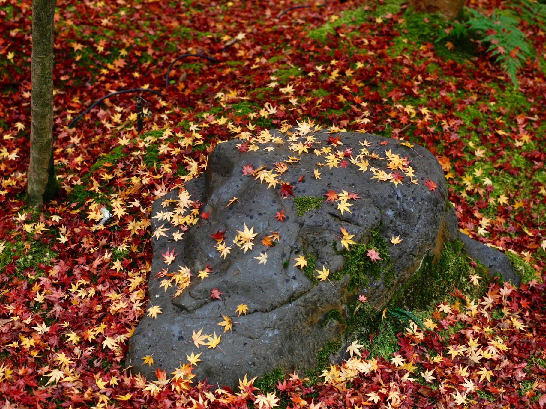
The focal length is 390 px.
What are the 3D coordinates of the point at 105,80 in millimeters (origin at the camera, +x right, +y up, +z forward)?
(-2908, 2159, 6703)

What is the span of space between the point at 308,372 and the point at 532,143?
5055 mm

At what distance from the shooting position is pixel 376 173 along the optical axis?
160 inches

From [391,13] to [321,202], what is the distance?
5.62m

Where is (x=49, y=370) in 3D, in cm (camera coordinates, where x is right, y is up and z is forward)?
(-195, -145, 334)

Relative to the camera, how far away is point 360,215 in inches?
148

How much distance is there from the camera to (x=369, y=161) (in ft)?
14.0

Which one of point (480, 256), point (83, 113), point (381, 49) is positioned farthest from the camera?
point (381, 49)

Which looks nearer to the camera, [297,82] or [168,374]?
[168,374]

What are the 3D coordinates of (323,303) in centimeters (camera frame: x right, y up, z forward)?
(45, -89, 349)

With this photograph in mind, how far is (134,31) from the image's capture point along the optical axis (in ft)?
24.6

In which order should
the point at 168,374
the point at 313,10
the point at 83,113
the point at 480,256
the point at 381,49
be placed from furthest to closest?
1. the point at 313,10
2. the point at 381,49
3. the point at 83,113
4. the point at 480,256
5. the point at 168,374

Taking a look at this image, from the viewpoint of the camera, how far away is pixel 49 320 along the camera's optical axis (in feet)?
12.3

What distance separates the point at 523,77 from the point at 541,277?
407 centimetres

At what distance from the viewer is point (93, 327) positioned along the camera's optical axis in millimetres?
3687

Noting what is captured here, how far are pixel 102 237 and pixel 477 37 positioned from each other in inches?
280

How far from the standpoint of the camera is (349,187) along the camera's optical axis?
3.93 m

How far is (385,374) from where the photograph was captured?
11.7 ft

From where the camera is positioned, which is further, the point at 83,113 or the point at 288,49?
the point at 288,49

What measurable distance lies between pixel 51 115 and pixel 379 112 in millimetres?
4359

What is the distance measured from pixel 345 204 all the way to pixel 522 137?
3882mm

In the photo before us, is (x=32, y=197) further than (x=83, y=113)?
No

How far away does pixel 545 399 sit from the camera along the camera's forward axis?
3.57 m
